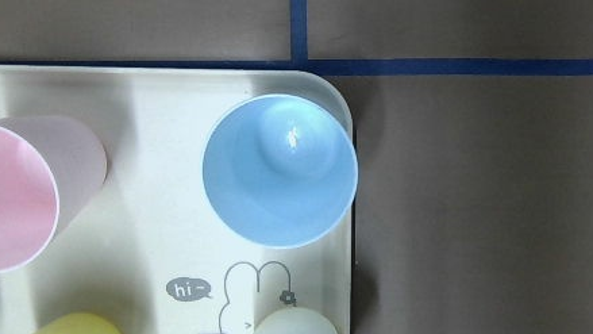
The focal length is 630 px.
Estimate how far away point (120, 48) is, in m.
0.38
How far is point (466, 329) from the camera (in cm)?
40.9
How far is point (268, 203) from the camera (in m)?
0.35
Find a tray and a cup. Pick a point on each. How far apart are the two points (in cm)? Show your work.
Tray: pixel (149, 260), depth ≈ 39.7 cm
Cup: pixel (19, 176), depth ≈ 36.6 cm
Difference in the image plane ≈ 8.6 cm
Depth difference = 39.7 - 36.6 = 3.1 cm
Distance = √(difference in the image plane² + depth difference²) = √(8.6² + 3.1²) = 9.1 cm
